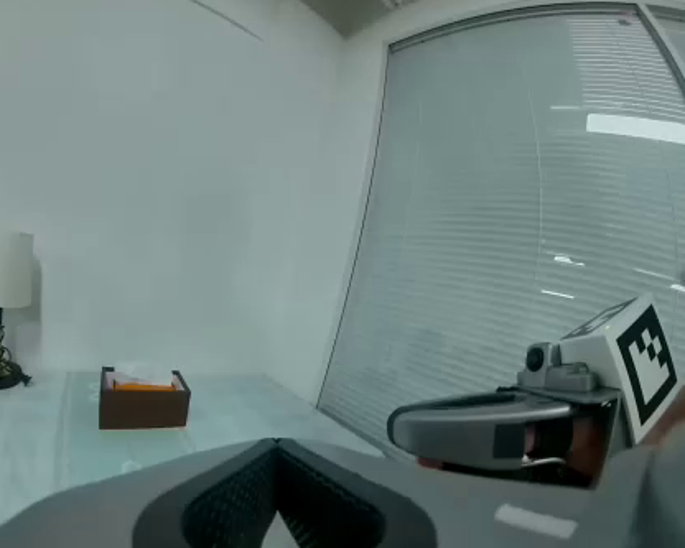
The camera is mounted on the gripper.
Input: So how far away from us is the point at (168,389) in this picture (cm)?
Output: 41.6 centimeters
Input: depth from camera for the point at (481,440)
[cm]
Output: 10.7 centimeters
Input: Which one is closer to the lens, the point at (122,206) or the brown tissue box at (144,400), in this image?
Output: the brown tissue box at (144,400)
Input: What's the range from the camera to the point at (264,328) (cm)?
Output: 98.5 centimeters
Input: From where the camera stands, is the point at (330,257) or the point at (443,185) closer?
Output: the point at (443,185)
Input: Between the point at (168,389) and the brown tissue box at (144,400), how far is it (cm)?
Output: 6.1 centimeters
